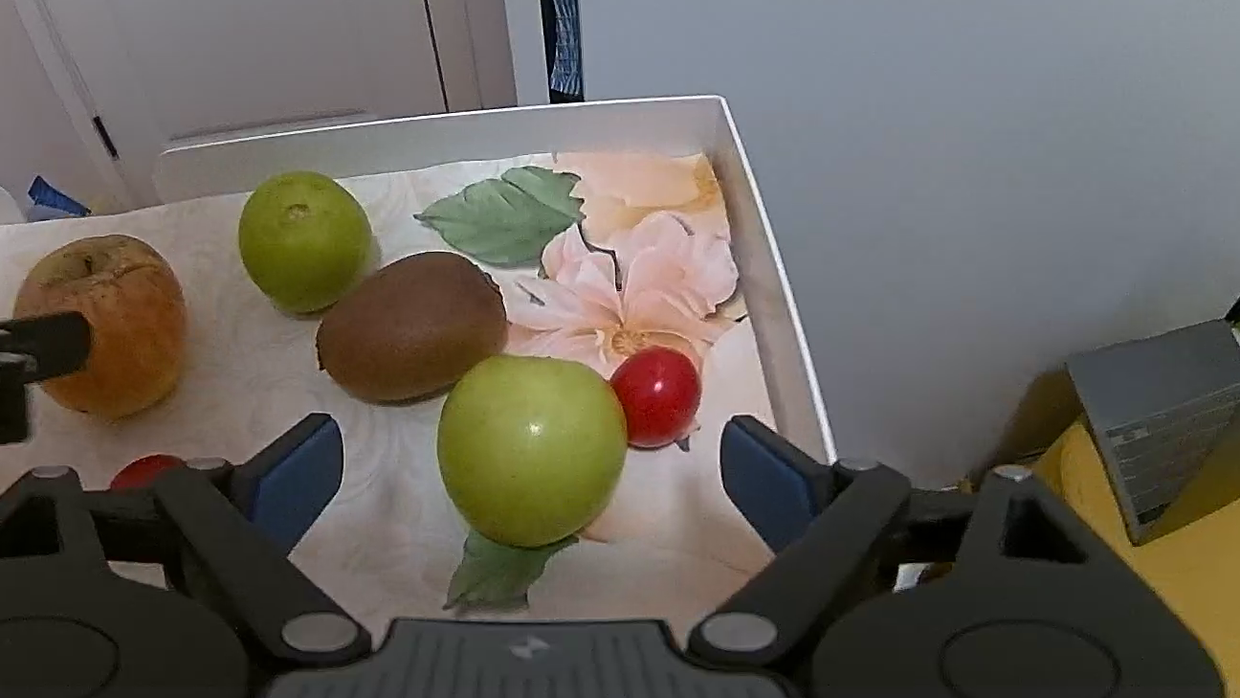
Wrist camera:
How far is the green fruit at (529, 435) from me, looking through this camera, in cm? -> 18.1 centimeters, roughly.
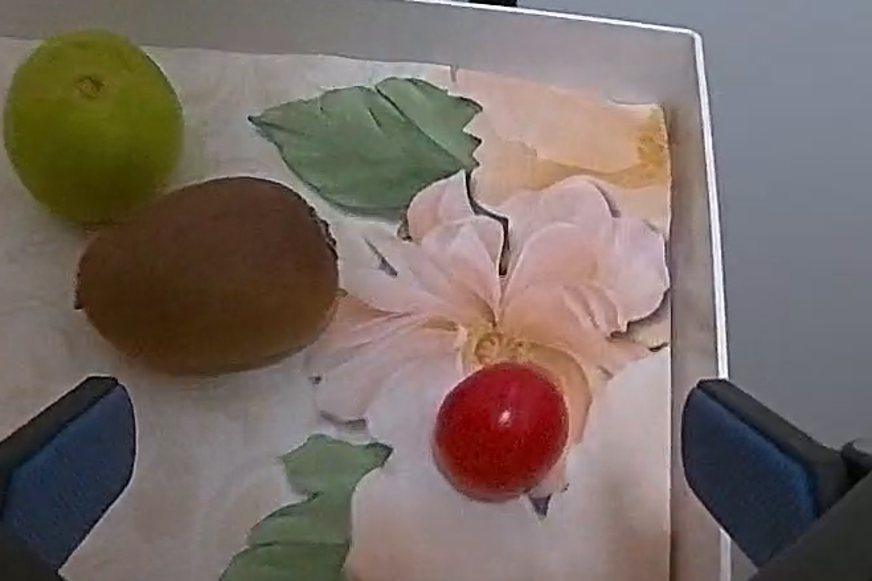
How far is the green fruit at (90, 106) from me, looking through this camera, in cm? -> 25.9 centimeters, roughly.
